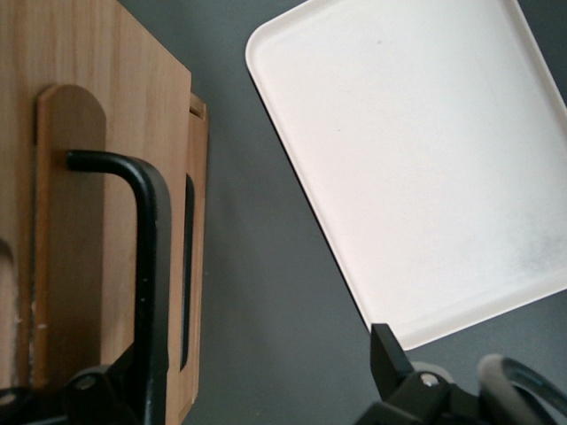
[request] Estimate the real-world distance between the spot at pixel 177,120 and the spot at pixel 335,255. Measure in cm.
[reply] 22.4cm
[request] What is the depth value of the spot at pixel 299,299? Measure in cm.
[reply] 38.3cm
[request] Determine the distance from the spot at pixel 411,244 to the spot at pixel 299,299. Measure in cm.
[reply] 13.6cm
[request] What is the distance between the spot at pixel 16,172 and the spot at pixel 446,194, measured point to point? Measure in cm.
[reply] 35.7cm
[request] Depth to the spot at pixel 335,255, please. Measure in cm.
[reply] 37.2cm
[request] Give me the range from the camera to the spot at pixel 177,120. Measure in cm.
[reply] 21.5cm
